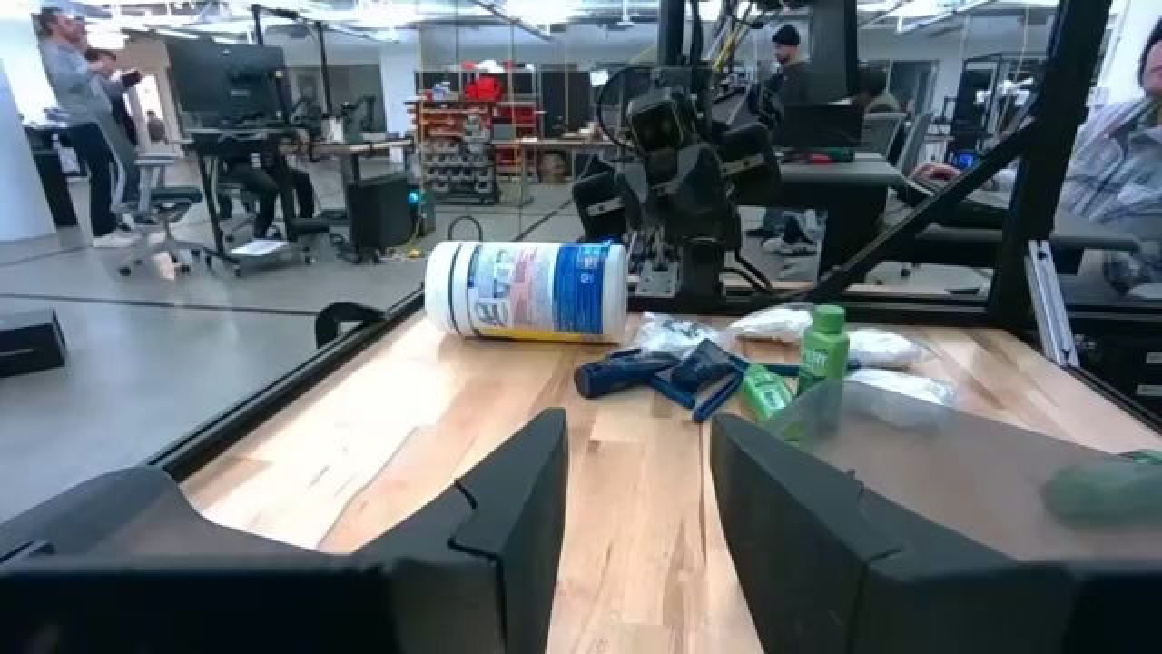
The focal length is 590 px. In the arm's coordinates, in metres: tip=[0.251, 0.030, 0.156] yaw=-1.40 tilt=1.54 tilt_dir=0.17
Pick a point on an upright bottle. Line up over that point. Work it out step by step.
Upright bottle: at (821, 349)
Where the gripper would land: below the image
Gap right in the image ≈ 0.132 m
Gap up in the image ≈ 0.235 m
Image right, in the arm's axes = (cos(yaw), sin(yaw)) = (cos(-1.40), sin(-1.40)) = (0.170, -0.985)
Image up, in the arm's axes = (-sin(yaw), cos(yaw)) = (0.985, 0.170)
Move = gap right · image right + gap up · image up = 0.132 · (0.170, -0.985) + 0.235 · (0.985, 0.170) = (0.254, -0.090) m
Goal = tip + move = (0.251, 0.030) + (0.254, -0.090) = (0.505, -0.060) m
Distance to move = √(0.254² + (-0.090)²) = 0.269 m
Already lined up (within 0.02 m)? 0.269 ≥ 0.02, so no
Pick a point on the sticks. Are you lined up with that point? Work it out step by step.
Sticks: at (663, 375)
Where the gripper would land: below the image
Gap right in the image ≈ 0.044 m
Gap up in the image ≈ 0.288 m
Image right, in the arm's axes = (cos(yaw), sin(yaw)) = (cos(-1.40), sin(-1.40)) = (0.170, -0.985)
Image up, in the arm's axes = (-sin(yaw), cos(yaw)) = (0.985, 0.170)
Move = gap right · image right + gap up · image up = 0.044 · (0.170, -0.985) + 0.288 · (0.985, 0.170) = (0.291, 0.006) m
Goal = tip + move = (0.251, 0.030) + (0.291, 0.006) = (0.542, 0.036) m
Distance to move = √(0.291² + 0.006²) = 0.291 m
Lined up (within 0.02 m)? 0.291 ≥ 0.02, so no
